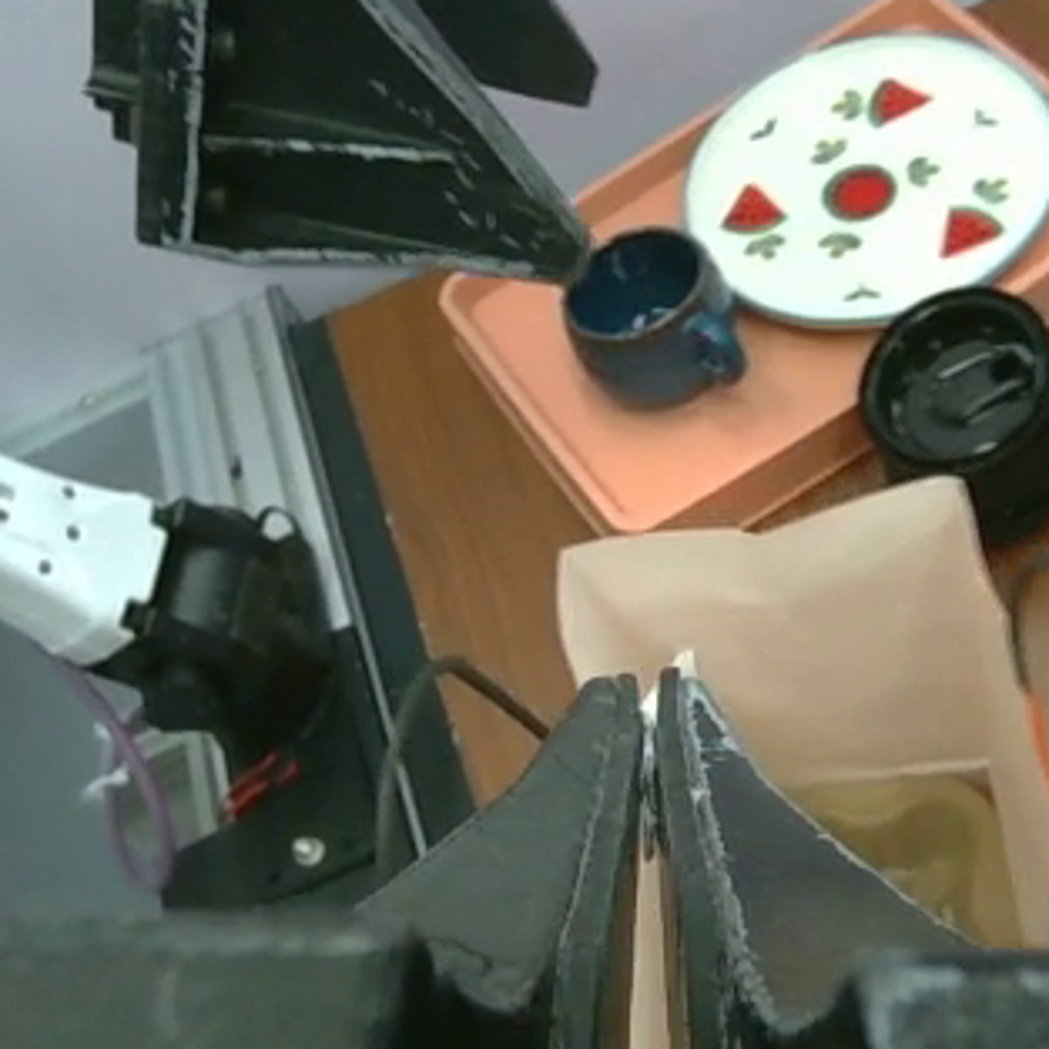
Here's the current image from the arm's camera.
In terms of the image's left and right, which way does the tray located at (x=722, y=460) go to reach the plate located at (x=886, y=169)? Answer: right
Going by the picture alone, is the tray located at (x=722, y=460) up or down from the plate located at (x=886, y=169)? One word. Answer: down
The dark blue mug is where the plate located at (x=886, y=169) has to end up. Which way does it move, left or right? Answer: left
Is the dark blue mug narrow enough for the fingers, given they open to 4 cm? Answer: no
